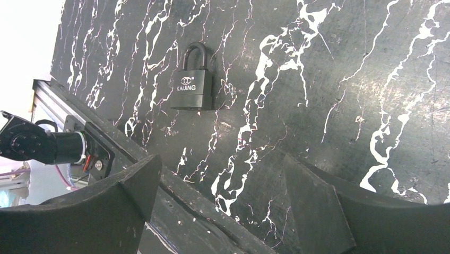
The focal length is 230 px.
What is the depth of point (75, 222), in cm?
7.0
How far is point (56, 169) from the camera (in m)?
0.548
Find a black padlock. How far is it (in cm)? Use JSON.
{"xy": [191, 98], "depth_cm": 28.0}
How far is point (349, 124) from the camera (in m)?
0.210
